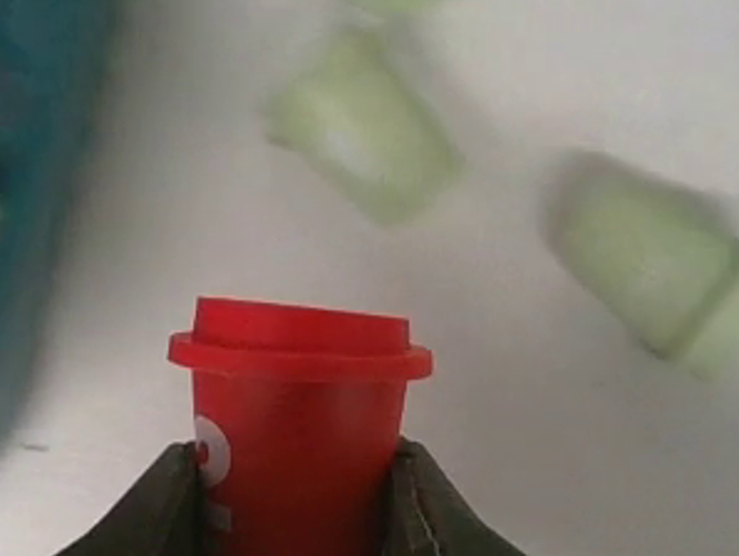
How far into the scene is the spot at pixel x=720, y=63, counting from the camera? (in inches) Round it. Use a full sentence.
In camera coordinates, the spot at pixel x=720, y=63 has a depth of 10 inches.

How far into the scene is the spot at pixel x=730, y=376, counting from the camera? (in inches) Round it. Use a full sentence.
In camera coordinates, the spot at pixel x=730, y=376 has a depth of 9 inches.

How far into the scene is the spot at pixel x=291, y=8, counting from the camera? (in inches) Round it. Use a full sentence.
In camera coordinates, the spot at pixel x=291, y=8 has a depth of 10 inches.

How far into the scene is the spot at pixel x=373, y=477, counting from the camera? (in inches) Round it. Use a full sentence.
In camera coordinates, the spot at pixel x=373, y=477 has a depth of 5 inches.

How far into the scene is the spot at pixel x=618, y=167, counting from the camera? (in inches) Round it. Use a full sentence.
In camera coordinates, the spot at pixel x=618, y=167 has a depth of 10 inches.

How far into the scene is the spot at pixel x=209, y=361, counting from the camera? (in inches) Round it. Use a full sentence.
In camera coordinates, the spot at pixel x=209, y=361 has a depth of 5 inches.

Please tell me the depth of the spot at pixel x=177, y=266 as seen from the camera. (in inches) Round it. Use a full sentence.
The distance from the camera to the spot at pixel x=177, y=266 is 9 inches.

